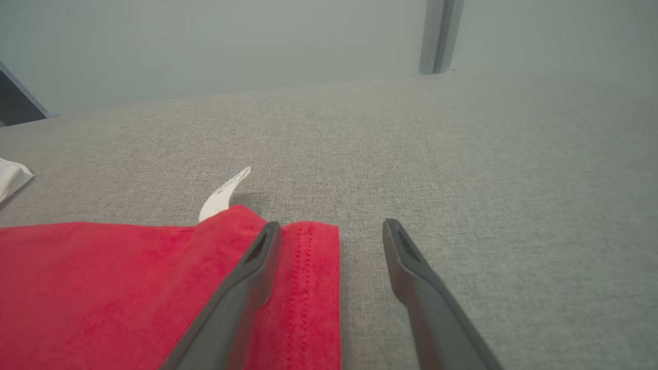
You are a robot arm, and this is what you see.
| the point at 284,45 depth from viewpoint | 21 in |
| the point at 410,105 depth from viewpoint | 9 in |
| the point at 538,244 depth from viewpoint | 5 in |
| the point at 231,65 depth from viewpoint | 22 in |
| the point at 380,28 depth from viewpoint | 19 in |
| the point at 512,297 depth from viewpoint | 4 in |
